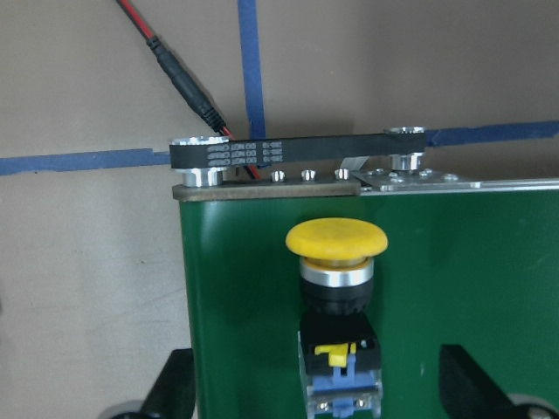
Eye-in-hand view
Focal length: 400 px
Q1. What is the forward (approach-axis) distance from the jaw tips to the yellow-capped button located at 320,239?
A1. Roughly 0.008 m ahead of the tips.

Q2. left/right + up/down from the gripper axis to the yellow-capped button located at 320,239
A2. Shift 0.003 m to the right and 0.045 m up.

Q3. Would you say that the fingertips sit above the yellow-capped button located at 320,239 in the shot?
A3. No.

